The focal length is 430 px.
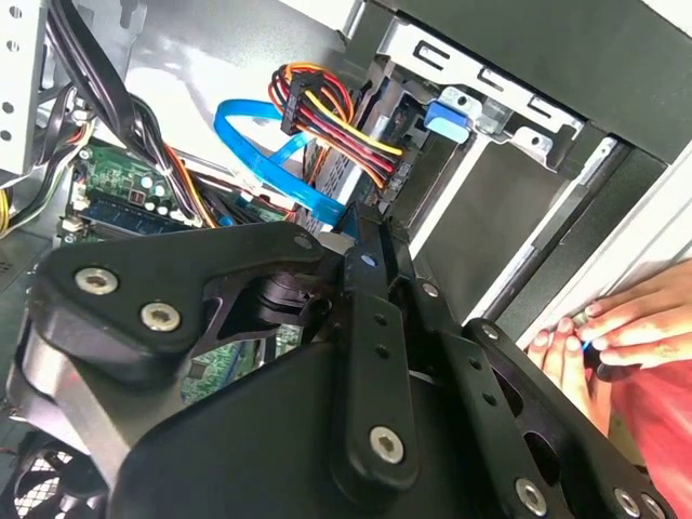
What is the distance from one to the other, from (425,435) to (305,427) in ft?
0.079

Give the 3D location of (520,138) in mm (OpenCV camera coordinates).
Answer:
(70, -47, 169)

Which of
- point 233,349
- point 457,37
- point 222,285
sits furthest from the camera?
point 233,349

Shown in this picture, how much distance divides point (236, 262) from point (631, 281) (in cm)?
46.2

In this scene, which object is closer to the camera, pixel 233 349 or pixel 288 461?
pixel 288 461

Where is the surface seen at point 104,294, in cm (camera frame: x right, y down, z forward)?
(-3.9, 0.6, 7.0)

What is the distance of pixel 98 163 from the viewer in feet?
0.981

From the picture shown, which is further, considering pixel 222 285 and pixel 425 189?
pixel 425 189

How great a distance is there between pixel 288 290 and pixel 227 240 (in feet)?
0.072

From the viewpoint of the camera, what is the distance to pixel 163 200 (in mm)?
312

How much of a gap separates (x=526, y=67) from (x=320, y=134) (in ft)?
0.252

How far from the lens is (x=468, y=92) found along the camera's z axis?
6.21 inches

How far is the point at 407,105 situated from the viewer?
0.170 m

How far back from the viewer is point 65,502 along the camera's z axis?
0.316 meters

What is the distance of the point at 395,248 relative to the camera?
0.145 meters

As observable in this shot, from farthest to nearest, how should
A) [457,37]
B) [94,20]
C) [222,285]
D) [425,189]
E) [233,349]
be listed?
[233,349], [94,20], [425,189], [457,37], [222,285]

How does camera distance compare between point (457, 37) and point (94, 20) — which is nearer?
point (457, 37)

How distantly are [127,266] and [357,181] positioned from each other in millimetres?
121

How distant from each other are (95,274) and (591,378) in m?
0.504

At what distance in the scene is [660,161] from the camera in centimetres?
16.3

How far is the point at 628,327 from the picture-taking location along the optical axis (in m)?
0.395

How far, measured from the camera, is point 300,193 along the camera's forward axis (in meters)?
0.155

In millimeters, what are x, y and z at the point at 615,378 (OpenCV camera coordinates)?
(271, 123, 424)
